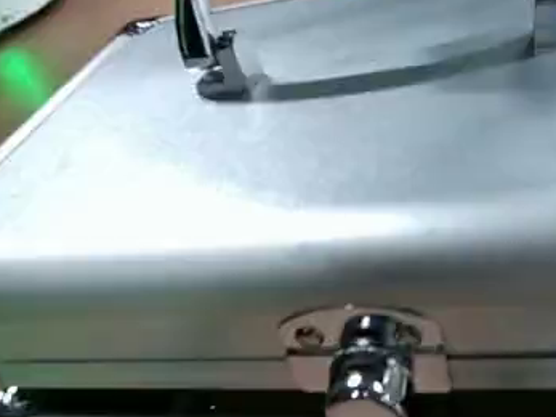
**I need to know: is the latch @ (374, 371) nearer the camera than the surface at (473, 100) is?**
Yes

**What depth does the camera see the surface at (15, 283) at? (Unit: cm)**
Somewhere near 14.2 cm.

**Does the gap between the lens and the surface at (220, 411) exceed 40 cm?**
No

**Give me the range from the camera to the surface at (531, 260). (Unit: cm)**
It's about 10.3 cm away.

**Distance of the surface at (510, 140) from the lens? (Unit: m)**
It's roughly 0.122 m from the lens.

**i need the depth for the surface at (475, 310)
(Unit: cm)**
11.0 cm, roughly.

